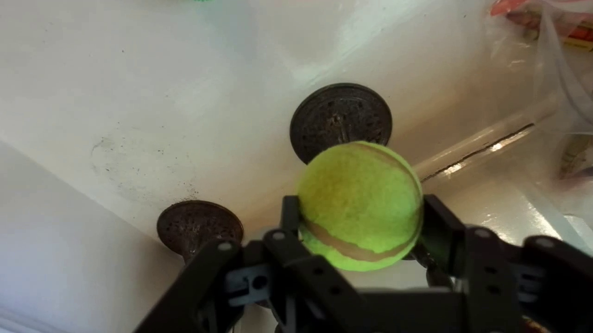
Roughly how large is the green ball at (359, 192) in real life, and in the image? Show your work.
Physical span ≈ 5.7 cm
Edge pixels: (356, 141), (365, 271)
Span in pixels = √((365 - 356)² + (271 - 141)²) = 130 px
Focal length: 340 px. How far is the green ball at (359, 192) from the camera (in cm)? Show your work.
Depth = focal length × physical span / span in pixels = 340 × 5.7 / 130 = 14.9 cm
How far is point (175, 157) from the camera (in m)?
0.317
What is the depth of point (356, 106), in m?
0.283
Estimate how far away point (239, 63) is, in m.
0.265
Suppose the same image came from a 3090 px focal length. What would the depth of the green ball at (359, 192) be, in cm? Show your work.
Depth = focal length × physical span / span in pixels = 3090 × 5.7 / 130 = 135.5 cm
